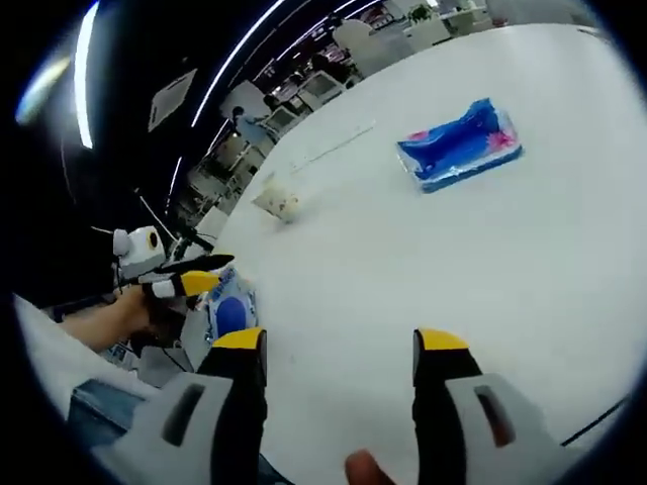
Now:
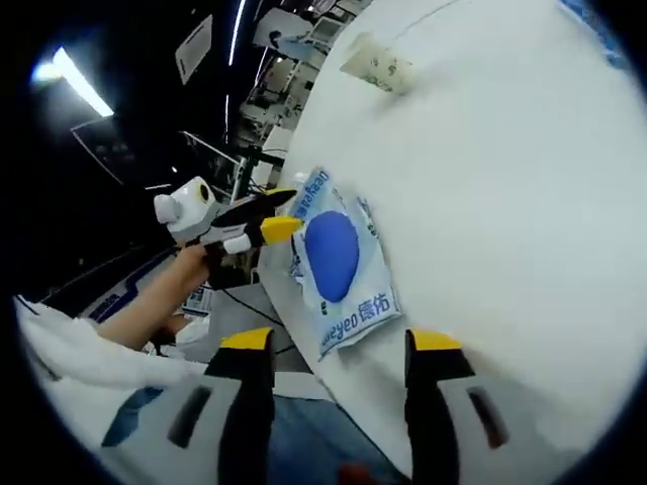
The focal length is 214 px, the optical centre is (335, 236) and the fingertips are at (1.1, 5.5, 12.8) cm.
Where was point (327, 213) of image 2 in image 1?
[231, 298]
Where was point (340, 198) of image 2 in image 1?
[239, 289]
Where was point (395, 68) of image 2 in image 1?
[284, 206]
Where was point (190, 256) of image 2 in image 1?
[131, 295]
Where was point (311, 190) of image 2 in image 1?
[223, 281]
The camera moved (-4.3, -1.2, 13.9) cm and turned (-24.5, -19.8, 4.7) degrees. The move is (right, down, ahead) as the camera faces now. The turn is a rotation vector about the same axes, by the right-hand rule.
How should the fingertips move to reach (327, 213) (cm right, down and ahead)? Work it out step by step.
Match in image 1: (231, 298)
Lens distortion: too large to triangulate
Depth by eye: about 25.0 cm
Right of the camera = (x - centre x) * depth / focal length = (327 - 335) * 25.0 / 214 = -0.9 cm
Down from the camera = (y - centre y) * depth / focal length = (213 - 236) * 25.0 / 214 = -2.7 cm
Offset = (right, down, depth) - fingertips = (-0.9, -2.7, 25.0) - (1.1, 5.5, 12.8) = (-2.0, -8.2, 12.2) cm
Would closing now pinch that exact spot? no
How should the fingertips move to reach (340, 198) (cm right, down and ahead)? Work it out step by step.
Match in image 1: (239, 289)
Lens distortion: too large to triangulate
Depth by eye: about 23.7 cm
Right of the camera = (x - centre x) * depth / focal length = (340 - 335) * 23.7 / 214 = 0.6 cm
Down from the camera = (y - centre y) * depth / focal length = (198 - 236) * 23.7 / 214 = -4.2 cm
Offset = (right, down, depth) - fingertips = (0.6, -4.2, 23.7) - (1.1, 5.5, 12.8) = (-0.5, -9.7, 10.9) cm
Would closing now pinch that exact spot? no
